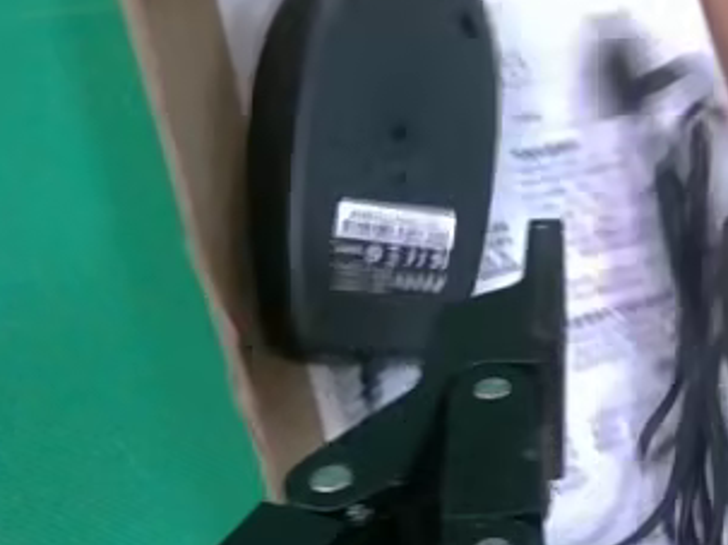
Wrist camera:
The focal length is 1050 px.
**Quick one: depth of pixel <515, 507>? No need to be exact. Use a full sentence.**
In camera coordinates, pixel <515, 507> has a depth of 89 mm.

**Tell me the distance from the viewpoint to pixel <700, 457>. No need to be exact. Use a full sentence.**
Pixel <700, 457> lies at roughly 271 mm from the camera.

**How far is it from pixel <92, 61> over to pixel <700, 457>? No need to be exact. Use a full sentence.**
Pixel <92, 61> and pixel <700, 457> sit about 187 mm from each other.

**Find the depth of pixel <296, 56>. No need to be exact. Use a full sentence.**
The distance from the camera to pixel <296, 56> comes out to 245 mm.

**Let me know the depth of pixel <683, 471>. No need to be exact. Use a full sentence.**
The camera depth at pixel <683, 471> is 271 mm.

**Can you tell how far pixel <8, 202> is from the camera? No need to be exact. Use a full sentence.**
Pixel <8, 202> has a depth from the camera of 268 mm.

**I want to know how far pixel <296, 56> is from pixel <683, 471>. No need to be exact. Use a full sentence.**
The segment joining pixel <296, 56> and pixel <683, 471> has a length of 145 mm.

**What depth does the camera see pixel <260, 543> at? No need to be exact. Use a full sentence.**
The picture puts pixel <260, 543> at a depth of 92 mm.

